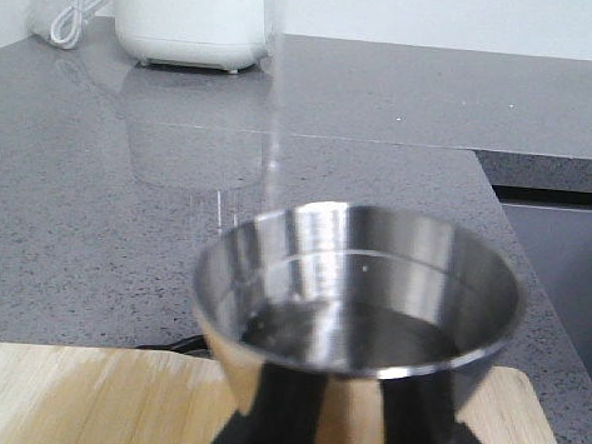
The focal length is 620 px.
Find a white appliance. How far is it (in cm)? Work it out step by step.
Position in the image: (217, 30)
Opposite edges: (117, 32), (268, 32)
Apparent size = 268 - 117 = 151 px
True size ~ 20.0 cm
Distance = focal length * true size / apparent size = 620 * 20.0 / 151 = 82.1 cm
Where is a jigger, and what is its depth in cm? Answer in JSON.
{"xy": [356, 320], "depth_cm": 11.4}
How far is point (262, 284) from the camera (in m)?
0.11
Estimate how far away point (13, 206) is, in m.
0.46
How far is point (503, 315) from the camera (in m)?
0.09
